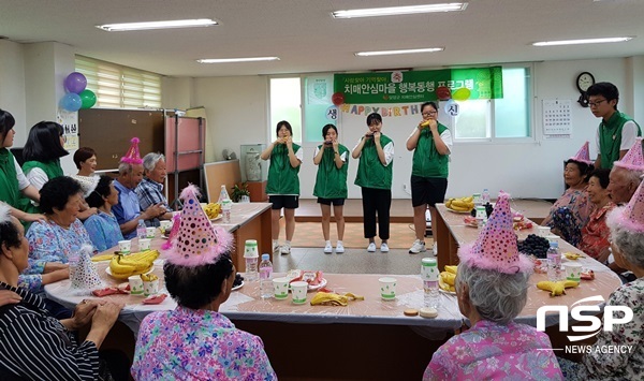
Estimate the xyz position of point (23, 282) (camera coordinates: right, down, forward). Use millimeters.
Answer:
(-1317, 407, 2180)

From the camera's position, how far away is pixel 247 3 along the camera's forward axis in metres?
4.23

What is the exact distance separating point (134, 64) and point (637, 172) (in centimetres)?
676

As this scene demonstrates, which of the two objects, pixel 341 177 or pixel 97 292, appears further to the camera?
pixel 341 177

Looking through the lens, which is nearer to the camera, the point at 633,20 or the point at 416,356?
the point at 416,356

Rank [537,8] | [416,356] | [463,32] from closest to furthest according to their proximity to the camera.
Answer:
[416,356]
[537,8]
[463,32]

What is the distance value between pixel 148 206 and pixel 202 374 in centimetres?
297

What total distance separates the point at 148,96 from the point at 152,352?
777 cm

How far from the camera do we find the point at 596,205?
10.5ft

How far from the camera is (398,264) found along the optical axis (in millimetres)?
5152

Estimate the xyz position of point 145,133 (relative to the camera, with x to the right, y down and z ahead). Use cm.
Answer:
(-261, -84, 731)

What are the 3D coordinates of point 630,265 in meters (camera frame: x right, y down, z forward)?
(1.03, 0.25, 1.65)

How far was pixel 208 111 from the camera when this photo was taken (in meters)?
9.38

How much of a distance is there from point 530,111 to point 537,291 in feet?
23.4

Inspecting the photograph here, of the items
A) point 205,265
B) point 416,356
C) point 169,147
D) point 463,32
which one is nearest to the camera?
point 205,265

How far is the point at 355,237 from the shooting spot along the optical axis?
6.55m

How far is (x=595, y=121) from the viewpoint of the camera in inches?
325

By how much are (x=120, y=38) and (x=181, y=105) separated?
3660mm

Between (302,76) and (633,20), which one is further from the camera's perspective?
(302,76)

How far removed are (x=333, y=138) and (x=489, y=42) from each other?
2.50 m

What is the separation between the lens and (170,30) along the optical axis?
5.20 m

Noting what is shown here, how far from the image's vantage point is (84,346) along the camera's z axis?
163 centimetres

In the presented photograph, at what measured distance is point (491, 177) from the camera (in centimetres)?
865
